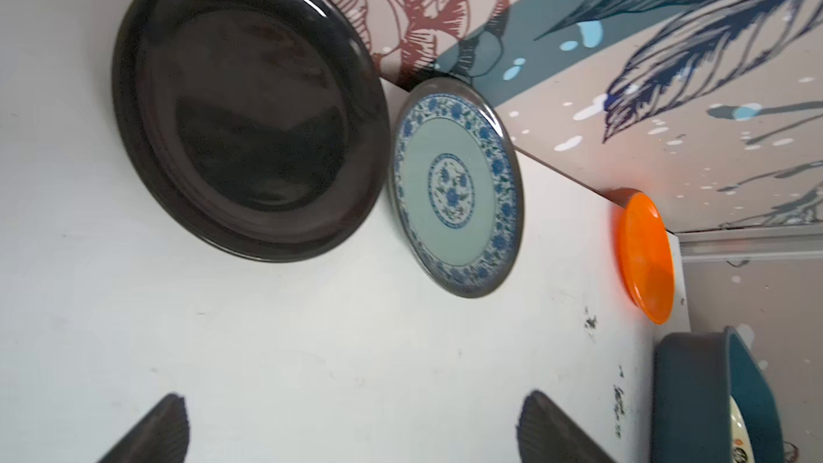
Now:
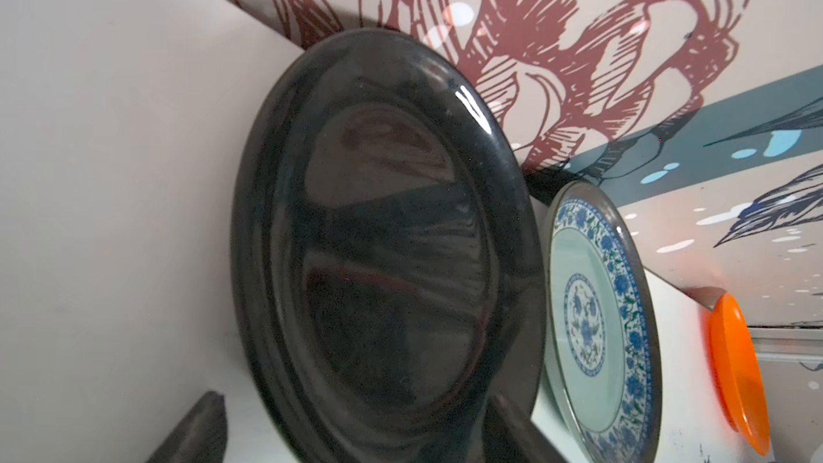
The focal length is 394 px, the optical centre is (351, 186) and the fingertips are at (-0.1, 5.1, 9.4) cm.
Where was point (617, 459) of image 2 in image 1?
[463, 283]
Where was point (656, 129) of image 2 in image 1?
[488, 27]
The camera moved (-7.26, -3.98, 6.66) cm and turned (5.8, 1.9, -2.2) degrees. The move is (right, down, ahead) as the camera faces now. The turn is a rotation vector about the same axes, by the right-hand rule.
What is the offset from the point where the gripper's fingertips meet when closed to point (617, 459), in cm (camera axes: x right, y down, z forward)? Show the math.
Match in image 1: (463, 283)
Lens distortion: small
Without the rotation = (463, 283) rotated by (-5.8, -1.9, 2.2) degrees = (448, 330)
Disparity in x = 448 - 617 = -169 px
Pixels from centre = 448 - 351 = 97 px
Depth = (focal length × move right - pixels from centre × move ahead) / disparity = (394 × (-7.26) - 97 × 6.66) / (-169) = (-2860.44 - 646.02) / (-169) = -3506.46 / (-169) = 20.7 cm
Right of the camera ≈ 14.0 cm
Down from the camera ≈ 13.5 cm
Offset = (right, down, depth) - fingertips = (14.0, 13.5, 20.7) - (-0.1, 5.1, 9.4) = (14.1, 8.4, 11.3) cm
Between the fingers? no
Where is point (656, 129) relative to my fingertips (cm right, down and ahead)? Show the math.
Match in image 1: (488, 27)
Lens distortion: small
Without the rotation = (488, 27) rotated by (-5.8, -1.9, 2.2) degrees = (474, 78)
Disparity in x = 474 - 656 = -182 px
Pixels from centre = 474 - 351 = 123 px
Depth = (focal length × move right - pixels from centre × move ahead) / disparity = (394 × (-7.26) - 123 × 6.66) / (-182) = (-2860.44 - 819.18) / (-182) = -3679.62 / (-182) = 20.2 cm
Right of the camera ≈ 15.7 cm
Down from the camera ≈ -2.7 cm
Offset = (right, down, depth) - fingertips = (15.7, -2.7, 20.2) - (-0.1, 5.1, 9.4) = (15.8, -7.8, 10.8) cm
Between the fingers? no
